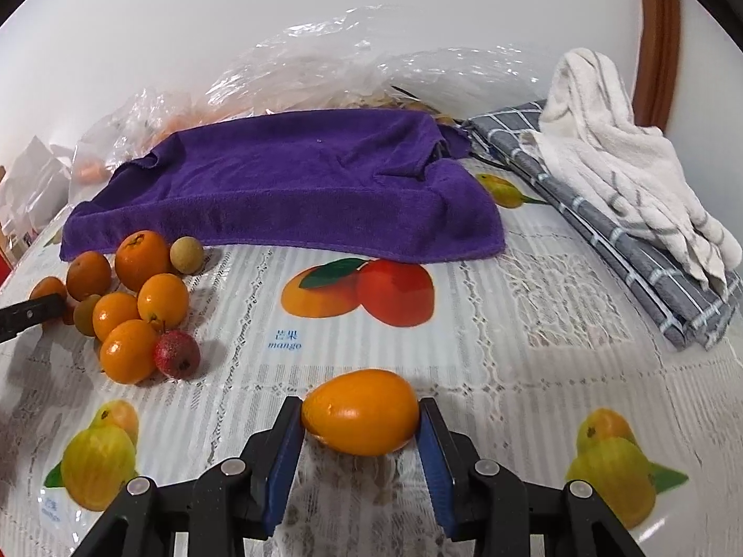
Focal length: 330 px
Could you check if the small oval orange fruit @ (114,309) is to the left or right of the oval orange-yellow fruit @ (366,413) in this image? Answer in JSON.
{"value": "left"}
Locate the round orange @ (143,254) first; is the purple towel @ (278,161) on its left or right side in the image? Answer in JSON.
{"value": "right"}
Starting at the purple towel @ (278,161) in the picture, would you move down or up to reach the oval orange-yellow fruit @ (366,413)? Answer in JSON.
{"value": "down"}
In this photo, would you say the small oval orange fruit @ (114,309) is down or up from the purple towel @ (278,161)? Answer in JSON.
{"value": "down"}
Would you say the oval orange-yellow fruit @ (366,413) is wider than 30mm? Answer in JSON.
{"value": true}
